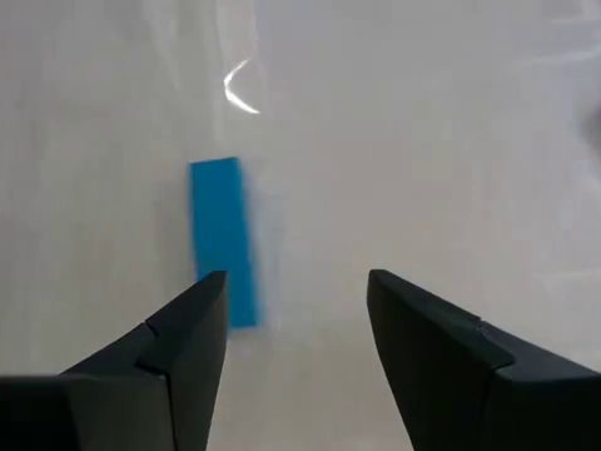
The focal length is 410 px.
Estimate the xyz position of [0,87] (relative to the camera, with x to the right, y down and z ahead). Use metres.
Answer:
(-0.162, -0.075, 0.206)

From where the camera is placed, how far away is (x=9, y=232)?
0.596 ft

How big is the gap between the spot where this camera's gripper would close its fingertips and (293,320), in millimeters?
64

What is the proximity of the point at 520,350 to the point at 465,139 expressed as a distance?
14.5 centimetres

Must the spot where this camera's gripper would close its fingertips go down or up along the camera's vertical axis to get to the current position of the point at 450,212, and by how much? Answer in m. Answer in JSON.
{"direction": "up", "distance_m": 0.024}

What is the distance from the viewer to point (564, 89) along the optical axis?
0.662 ft

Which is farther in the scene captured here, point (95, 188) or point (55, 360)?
point (95, 188)

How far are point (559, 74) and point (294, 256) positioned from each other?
155mm

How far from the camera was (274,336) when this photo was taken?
0.168 meters

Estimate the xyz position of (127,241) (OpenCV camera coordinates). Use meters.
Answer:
(-0.079, 0.007, 0.180)

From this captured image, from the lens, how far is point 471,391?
0.066 metres

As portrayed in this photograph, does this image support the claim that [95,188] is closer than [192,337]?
No

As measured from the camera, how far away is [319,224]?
0.598ft

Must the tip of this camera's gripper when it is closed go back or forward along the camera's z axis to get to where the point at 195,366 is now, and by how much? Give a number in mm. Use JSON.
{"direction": "back", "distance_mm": 38}

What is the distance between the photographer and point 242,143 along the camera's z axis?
0.195 m

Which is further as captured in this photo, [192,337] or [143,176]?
[143,176]

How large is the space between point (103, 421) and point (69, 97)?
0.212 metres

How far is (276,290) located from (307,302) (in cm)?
1.4

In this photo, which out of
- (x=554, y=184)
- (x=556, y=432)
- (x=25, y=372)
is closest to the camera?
(x=556, y=432)

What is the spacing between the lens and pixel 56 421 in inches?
1.31

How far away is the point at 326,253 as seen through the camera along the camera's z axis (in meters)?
0.178

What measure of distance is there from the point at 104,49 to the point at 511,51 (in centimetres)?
21.1

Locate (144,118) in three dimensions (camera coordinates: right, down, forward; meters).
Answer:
(-0.078, -0.054, 0.199)

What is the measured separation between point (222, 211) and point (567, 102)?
0.555ft

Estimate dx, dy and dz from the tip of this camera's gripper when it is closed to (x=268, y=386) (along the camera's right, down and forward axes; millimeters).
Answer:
(-15, 46, 53)

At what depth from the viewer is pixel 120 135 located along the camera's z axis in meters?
0.196

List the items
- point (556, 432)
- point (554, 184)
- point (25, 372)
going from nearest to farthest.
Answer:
point (556, 432) < point (25, 372) < point (554, 184)
